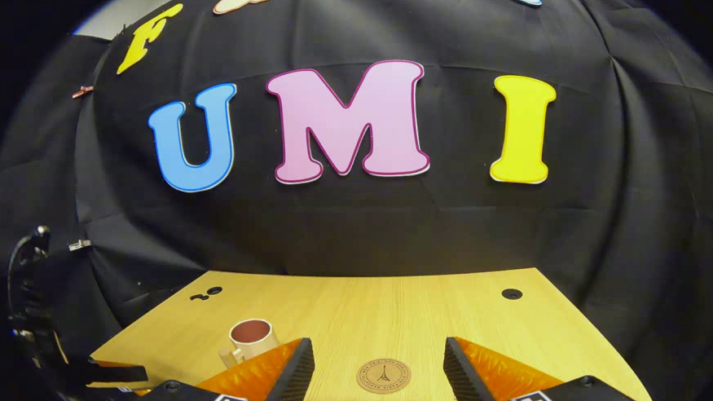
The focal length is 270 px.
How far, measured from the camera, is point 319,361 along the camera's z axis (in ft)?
1.271

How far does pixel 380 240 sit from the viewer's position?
0.668 m

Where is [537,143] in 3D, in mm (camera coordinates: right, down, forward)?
(446, -178, 529)

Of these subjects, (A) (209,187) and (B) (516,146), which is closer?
(B) (516,146)

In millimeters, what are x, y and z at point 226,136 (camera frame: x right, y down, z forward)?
(-325, -189, 584)

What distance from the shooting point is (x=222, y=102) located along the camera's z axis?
0.557 m

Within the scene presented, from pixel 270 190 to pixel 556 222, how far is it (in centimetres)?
78.3

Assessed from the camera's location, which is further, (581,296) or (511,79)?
(581,296)

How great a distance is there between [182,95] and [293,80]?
338 mm

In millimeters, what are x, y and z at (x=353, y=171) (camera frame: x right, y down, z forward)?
(-8, -75, 597)

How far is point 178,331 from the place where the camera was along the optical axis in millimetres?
470

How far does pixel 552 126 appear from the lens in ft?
1.660

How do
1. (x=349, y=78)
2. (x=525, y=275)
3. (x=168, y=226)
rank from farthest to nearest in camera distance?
(x=168, y=226) > (x=525, y=275) > (x=349, y=78)

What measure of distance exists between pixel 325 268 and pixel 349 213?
0.221 meters

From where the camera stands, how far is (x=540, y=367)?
27.2 centimetres

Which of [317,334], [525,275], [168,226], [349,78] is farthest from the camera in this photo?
[168,226]

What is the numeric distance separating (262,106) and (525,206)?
71.7 cm

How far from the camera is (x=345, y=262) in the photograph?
2.348ft

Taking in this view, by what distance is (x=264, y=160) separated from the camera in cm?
60.5

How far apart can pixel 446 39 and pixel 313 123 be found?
0.395m

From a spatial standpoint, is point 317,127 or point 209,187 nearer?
point 317,127

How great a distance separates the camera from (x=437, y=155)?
0.574 meters

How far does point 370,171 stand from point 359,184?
4.3 centimetres
